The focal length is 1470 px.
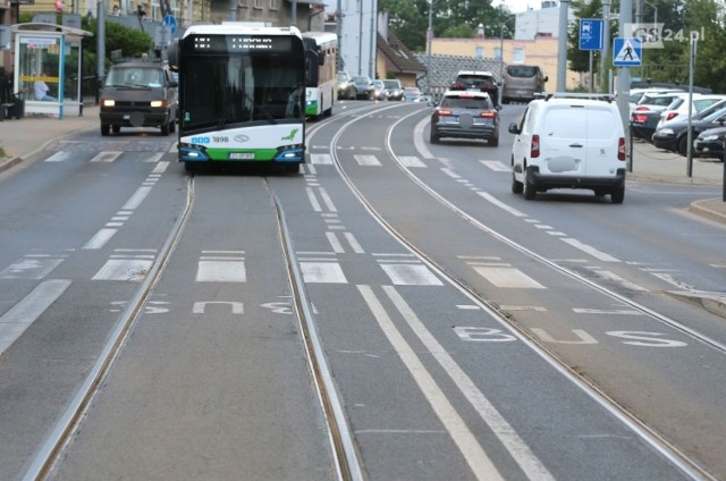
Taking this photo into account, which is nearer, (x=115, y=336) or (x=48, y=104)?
(x=115, y=336)

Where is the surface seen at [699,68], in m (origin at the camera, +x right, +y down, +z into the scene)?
(13.12, -6.70, 57.31)

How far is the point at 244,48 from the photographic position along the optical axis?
29.5m

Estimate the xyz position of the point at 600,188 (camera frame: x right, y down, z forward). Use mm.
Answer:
(4370, -949, 27016)

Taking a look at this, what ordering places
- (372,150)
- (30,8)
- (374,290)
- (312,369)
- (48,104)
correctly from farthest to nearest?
(30,8), (48,104), (372,150), (374,290), (312,369)

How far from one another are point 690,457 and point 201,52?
2289 centimetres

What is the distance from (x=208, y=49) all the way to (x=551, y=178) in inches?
299

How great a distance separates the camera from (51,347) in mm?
10578

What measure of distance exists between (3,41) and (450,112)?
1470 cm

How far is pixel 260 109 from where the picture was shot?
1165 inches

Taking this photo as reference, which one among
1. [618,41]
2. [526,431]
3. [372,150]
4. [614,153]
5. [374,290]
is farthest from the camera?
[372,150]

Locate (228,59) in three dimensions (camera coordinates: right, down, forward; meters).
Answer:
(-2.69, -3.63, 29.45)

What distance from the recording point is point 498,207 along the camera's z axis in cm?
2564

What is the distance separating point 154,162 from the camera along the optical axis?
33875mm

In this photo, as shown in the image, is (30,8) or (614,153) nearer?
(614,153)

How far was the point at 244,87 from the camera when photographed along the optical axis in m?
29.4

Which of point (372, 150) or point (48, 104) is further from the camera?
point (48, 104)

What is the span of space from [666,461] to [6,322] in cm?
615

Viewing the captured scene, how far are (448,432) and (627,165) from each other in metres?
28.2

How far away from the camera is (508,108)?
237 feet

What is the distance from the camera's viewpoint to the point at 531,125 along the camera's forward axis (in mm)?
27188

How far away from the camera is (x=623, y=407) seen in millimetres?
8883

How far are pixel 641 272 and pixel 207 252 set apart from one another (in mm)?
5044
